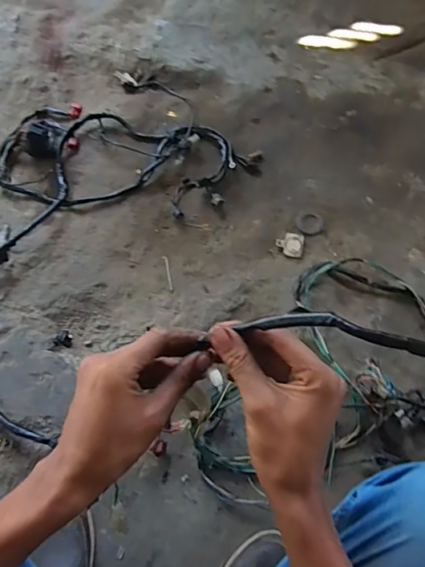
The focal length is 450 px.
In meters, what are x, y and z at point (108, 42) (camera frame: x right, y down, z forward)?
(-0.261, -0.606, 1.130)

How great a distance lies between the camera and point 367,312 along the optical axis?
2.784ft

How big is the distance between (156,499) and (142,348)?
1.587 ft

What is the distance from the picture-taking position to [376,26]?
43.48 inches

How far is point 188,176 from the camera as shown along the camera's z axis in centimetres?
99.5

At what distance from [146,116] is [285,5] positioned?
1.580 ft

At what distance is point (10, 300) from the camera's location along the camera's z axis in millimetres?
864

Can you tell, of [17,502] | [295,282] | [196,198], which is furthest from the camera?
[196,198]

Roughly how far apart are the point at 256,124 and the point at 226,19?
1.055 ft

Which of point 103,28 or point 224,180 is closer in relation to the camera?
point 224,180

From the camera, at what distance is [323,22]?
3.706ft

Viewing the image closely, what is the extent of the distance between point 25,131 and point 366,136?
2.462ft

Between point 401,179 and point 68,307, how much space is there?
2.416ft

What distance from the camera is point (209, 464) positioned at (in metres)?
0.73

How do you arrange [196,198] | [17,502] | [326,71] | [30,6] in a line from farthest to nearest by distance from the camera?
[30,6], [326,71], [196,198], [17,502]

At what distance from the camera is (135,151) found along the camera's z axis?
1.00 m

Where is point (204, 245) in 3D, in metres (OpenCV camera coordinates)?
(-0.017, -0.078, 0.923)

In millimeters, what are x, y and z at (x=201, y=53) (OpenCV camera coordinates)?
(-26, -554, 1084)

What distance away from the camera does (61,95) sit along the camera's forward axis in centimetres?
107.7

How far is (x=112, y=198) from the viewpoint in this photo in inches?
37.73

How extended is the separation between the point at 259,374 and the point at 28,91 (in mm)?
1029

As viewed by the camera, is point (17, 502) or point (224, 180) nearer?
point (17, 502)

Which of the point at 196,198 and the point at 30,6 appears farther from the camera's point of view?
the point at 30,6
